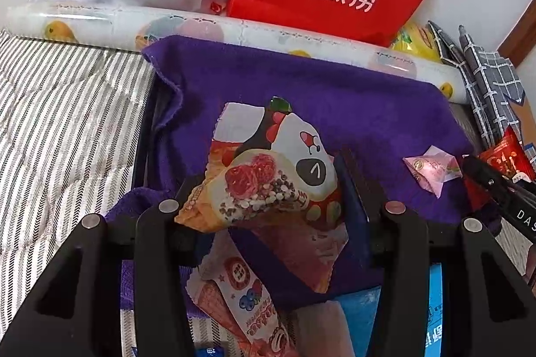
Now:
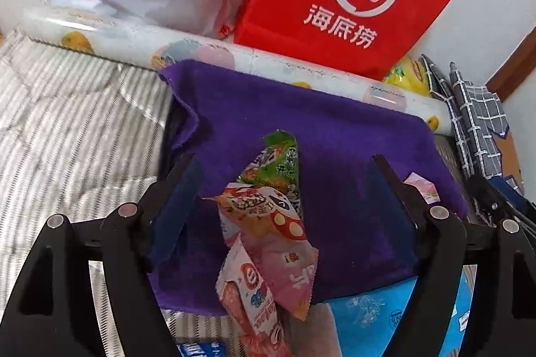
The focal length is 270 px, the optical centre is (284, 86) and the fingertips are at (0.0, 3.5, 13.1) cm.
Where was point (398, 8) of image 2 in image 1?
out of view
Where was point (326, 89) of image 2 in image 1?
[327, 56]
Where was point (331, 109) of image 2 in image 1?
[333, 77]
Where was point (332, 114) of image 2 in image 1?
[334, 83]
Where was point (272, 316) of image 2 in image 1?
[271, 320]
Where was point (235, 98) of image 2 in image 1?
[225, 72]
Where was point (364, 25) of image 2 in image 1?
out of view
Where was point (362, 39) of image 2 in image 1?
[362, 2]
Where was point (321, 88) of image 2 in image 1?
[320, 56]
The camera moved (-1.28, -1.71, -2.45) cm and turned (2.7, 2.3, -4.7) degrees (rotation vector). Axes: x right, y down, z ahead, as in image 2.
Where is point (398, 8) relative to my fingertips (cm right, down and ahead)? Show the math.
Same point in image 1: out of view, so can't triangulate
Estimated depth ≈ 30.1 cm
Right of the camera ≈ 14.0 cm
Down from the camera ≈ -9.6 cm
From the fingertips = (right, down, depth) - fingertips = (14.0, -9.6, 30.1) - (0.0, 3.5, 13.1) = (14.0, -13.1, 17.0) cm
Is that point where the fingertips would close? no
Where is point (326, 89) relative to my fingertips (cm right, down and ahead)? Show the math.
Same point in image 1: (327, 56)
Lens distortion: small
With the camera's turn undone = (327, 56) rotated by (-2.7, -2.3, 4.7) degrees = (318, 72)
Shift in y = 72 - 89 = -17 px
Pixels from centre = 72 - 86 = -14 px
Depth = (focal length × move down - pixels from centre × move ahead) / shift = (270 × (-1.71) - (-14) × (-2.45)) / (-17) = (-461.7 - 34.3) / (-17) = -496 / (-17) = 29.2 cm
Right of the camera ≈ 4.7 cm
Down from the camera ≈ 0.2 cm
From the fingertips = (right, down, depth) - fingertips = (4.7, 0.2, 29.2) - (0.0, 3.5, 13.1) = (4.7, -3.3, 16.1) cm
Is that point where the fingertips would close? no
